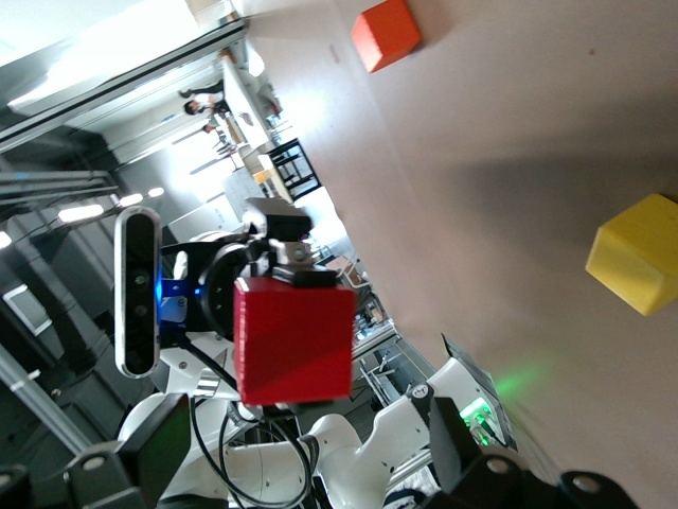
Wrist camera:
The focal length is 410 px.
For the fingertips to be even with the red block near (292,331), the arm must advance 0.050 m.
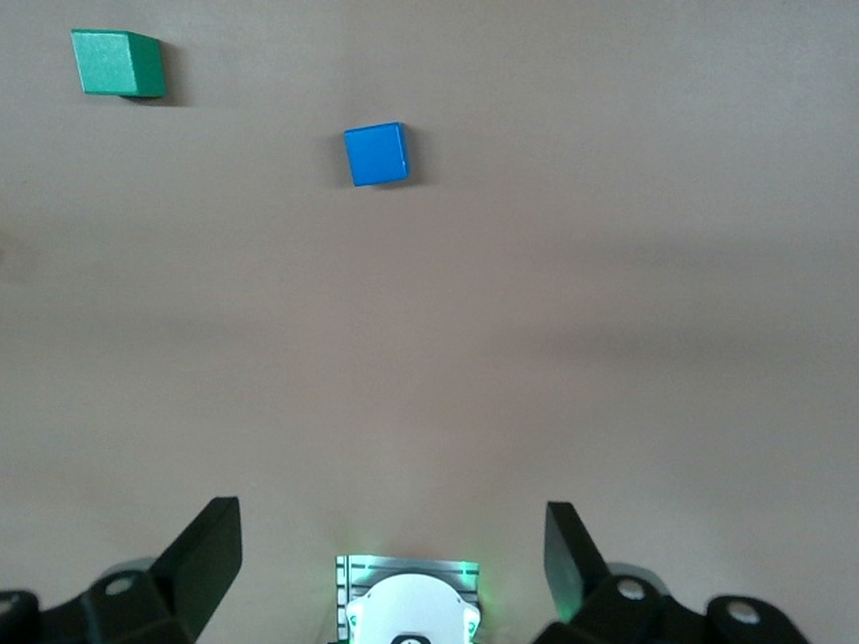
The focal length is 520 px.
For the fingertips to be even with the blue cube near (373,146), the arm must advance 0.324 m.
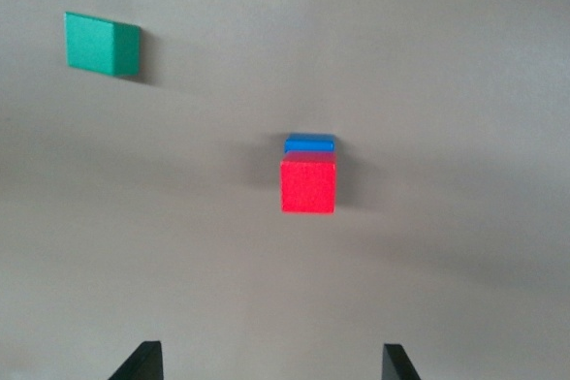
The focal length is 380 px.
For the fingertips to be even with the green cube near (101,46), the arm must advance 0.220 m.
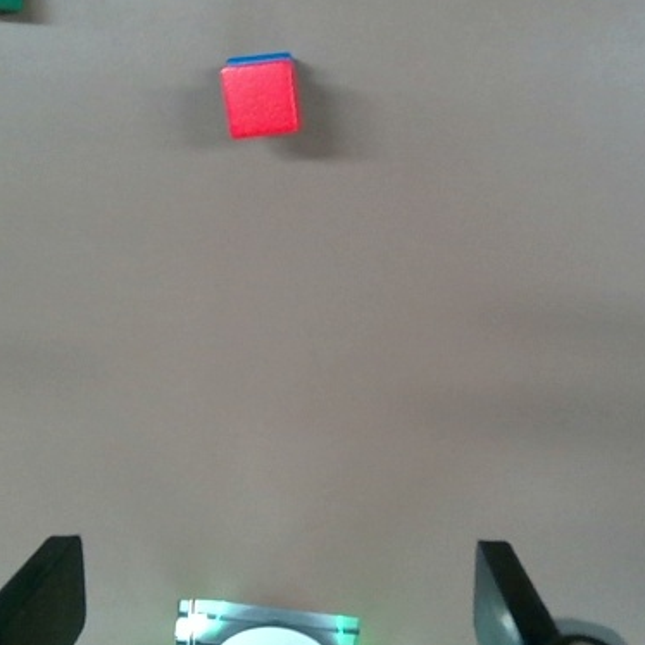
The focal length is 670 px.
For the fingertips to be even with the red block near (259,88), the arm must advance 0.357 m.
